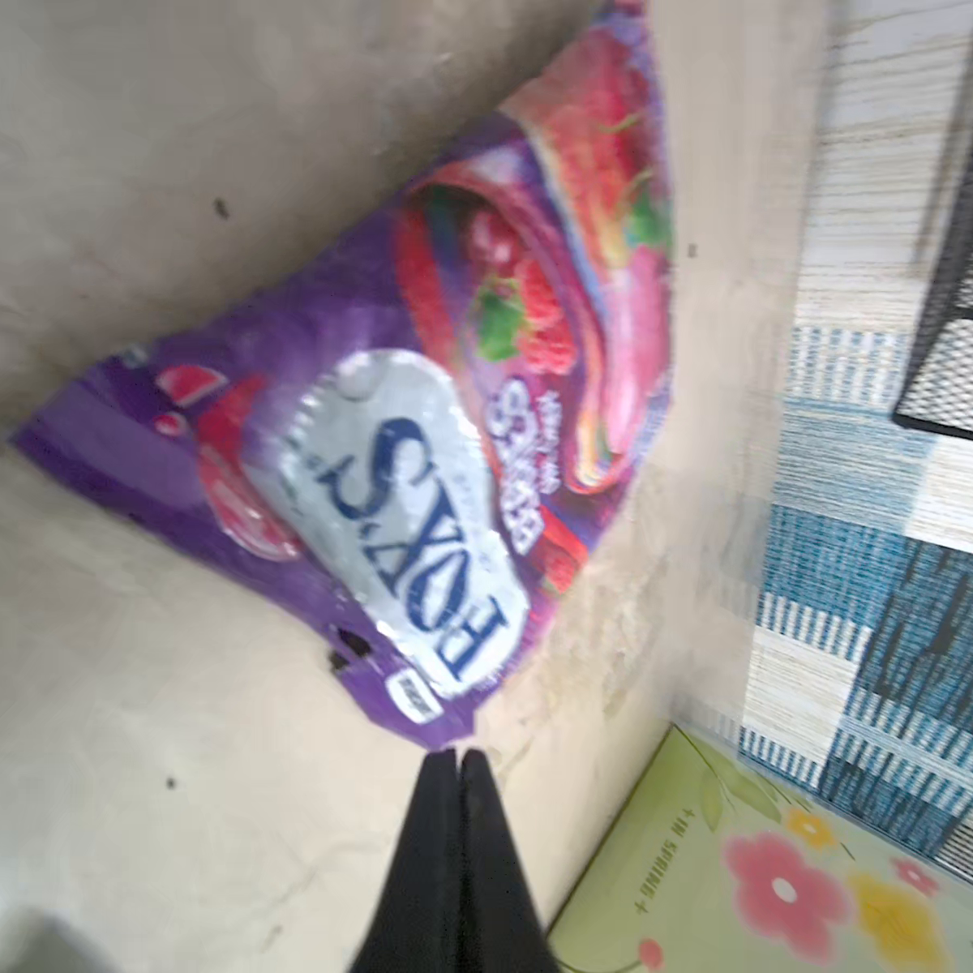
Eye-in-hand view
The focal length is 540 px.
(1) How much farther forward along the gripper's axis is the purple packet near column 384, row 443 than the fingertips? A rough figure will do. Reply in plain English.
Solution: Roughly 21 millimetres.
(2) Sideways distance, fingertips to the purple packet? A rough figure will do. Reply in plain English.
Solution: About 11 millimetres to the left.
(3) In image space from the wrist cam, does the gripper go up or down toward the purple packet? Reply in plain English.
Solution: It has to go up to point at the purple packet.
